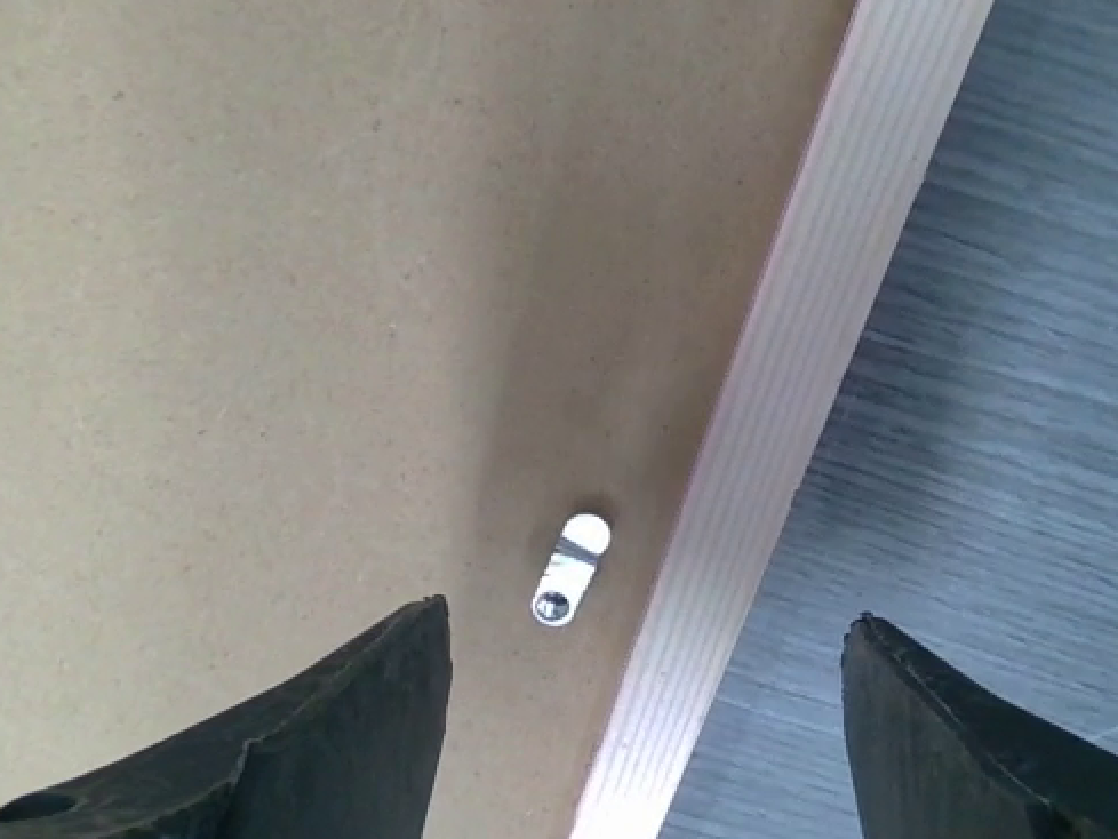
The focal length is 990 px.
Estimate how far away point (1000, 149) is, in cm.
14.3
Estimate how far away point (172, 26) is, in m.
0.147
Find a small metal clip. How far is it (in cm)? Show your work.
Pixel: (588, 533)
Opposite edges: (542, 623), (595, 517)
Size in the image = √((595 − 542)² + (623 − 517)²) = 119 px
Actual size ≈ 2.1 cm
Distance from the camera = focal length × actual size / size in the image = 990 × 2.1 / 119 = 17.5 cm
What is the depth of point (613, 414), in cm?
16.5
